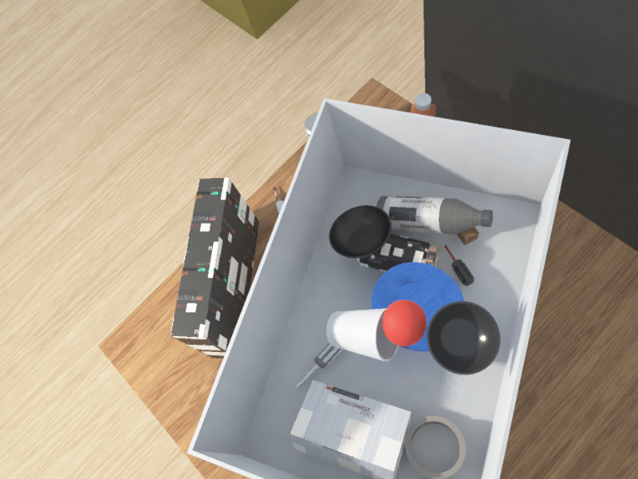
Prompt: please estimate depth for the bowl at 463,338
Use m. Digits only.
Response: 0.828

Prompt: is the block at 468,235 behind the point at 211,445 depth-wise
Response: Yes

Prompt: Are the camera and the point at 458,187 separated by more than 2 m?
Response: No

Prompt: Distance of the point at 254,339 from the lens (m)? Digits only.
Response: 0.891

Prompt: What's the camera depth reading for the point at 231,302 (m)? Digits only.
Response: 0.983

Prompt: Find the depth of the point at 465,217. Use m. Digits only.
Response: 0.955

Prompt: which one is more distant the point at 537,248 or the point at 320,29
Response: point at 320,29

